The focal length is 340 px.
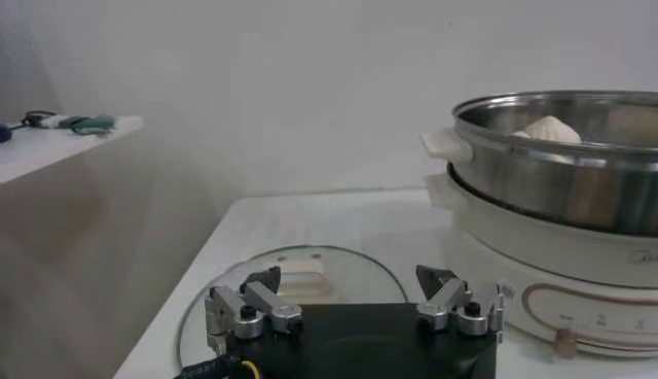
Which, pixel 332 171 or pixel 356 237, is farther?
pixel 332 171

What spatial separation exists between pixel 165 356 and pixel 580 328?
434 millimetres

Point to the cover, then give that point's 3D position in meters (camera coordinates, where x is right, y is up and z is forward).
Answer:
[299,270], at (-0.038, -0.090, 0.393)

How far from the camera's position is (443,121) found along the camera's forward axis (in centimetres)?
68.1

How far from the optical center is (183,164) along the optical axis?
0.732 metres

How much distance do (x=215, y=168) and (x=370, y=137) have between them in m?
0.341

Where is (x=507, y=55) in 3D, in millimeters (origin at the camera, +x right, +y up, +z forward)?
(328, 257, 626)

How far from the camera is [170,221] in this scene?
30.99 inches

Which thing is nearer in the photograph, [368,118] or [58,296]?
[368,118]

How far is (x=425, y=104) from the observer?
669 mm

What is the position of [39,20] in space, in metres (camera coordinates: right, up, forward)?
(-0.545, 0.320, 0.624)

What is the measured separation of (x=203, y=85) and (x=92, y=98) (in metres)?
0.234

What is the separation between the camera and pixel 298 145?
710mm

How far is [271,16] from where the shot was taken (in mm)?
613

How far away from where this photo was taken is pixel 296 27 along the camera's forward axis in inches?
24.36

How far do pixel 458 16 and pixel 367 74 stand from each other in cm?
18.7

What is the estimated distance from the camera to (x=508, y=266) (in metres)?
0.350

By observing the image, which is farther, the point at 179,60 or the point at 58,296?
the point at 58,296
